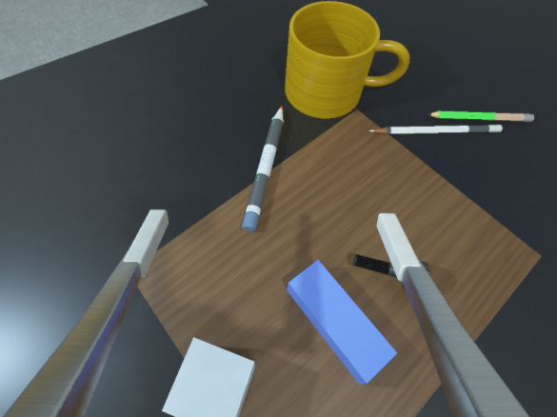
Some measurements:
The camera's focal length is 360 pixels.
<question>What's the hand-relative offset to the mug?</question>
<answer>Right by 53 millimeters / up by 24 millimeters / forward by 183 millimeters</answer>
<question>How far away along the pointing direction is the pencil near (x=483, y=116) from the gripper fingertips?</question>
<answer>212 millimeters</answer>
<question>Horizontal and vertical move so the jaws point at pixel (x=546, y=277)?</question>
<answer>Right by 218 millimeters / down by 110 millimeters</answer>
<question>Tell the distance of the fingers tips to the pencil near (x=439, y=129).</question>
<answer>257 millimeters</answer>
